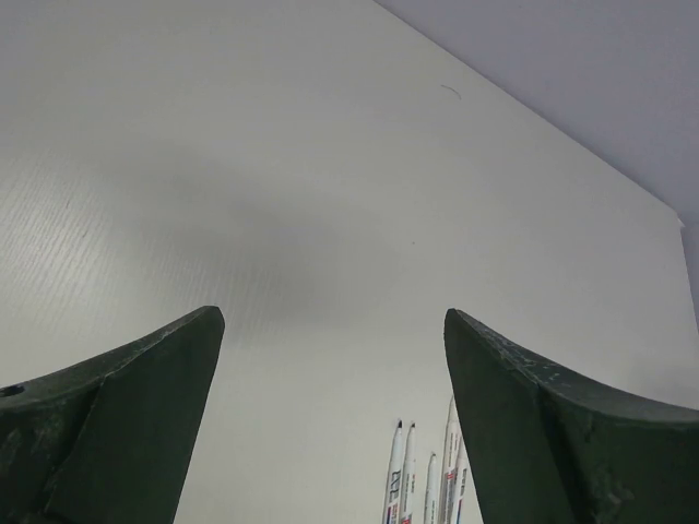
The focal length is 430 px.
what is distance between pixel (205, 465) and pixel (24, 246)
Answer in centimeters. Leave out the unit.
19.7

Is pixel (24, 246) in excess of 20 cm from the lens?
yes

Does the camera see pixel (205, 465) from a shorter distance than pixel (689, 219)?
yes

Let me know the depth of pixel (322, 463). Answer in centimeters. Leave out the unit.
34.9

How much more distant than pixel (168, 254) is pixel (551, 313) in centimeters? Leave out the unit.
22.2

